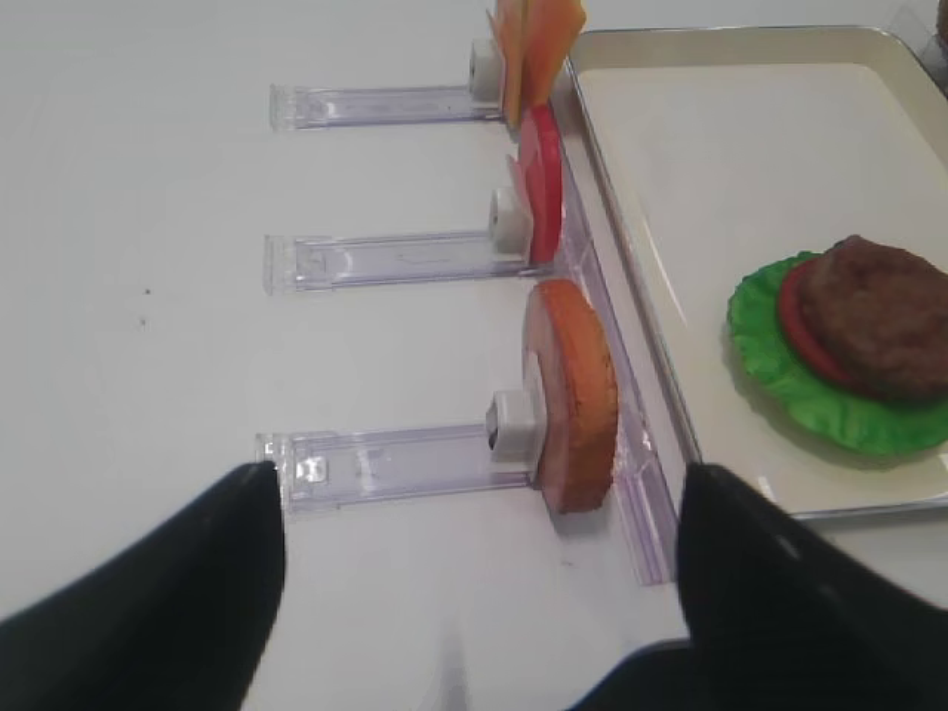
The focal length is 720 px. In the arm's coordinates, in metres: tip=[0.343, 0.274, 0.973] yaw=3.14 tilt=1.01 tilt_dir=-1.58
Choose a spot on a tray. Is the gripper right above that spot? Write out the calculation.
Tray: pixel (751, 147)
Where the gripper would land: (470, 706)
Offset right in the image ≈ 0.188 m
Offset up in the image ≈ 0.333 m
Image right, in the arm's axes = (cos(yaw), sin(yaw)) = (cos(3.14), sin(3.14)) = (-1.000, 0.002)
Image up, in the arm's axes = (-sin(yaw), cos(yaw)) = (-0.002, -1.000)
Move = offset right × image right + offset up × image up = 0.188 × (-1.000, 0.002) + 0.333 × (-0.002, -1.000) = (-0.189, -0.333) m
Goal = tip + move = (0.343, 0.274) + (-0.189, -0.333) = (0.154, -0.059) m
Length of the move = √((-0.189)² + (-0.333)²) = 0.383 m
Lined up (within 0.02 m)? 0.383 ≥ 0.02, so no
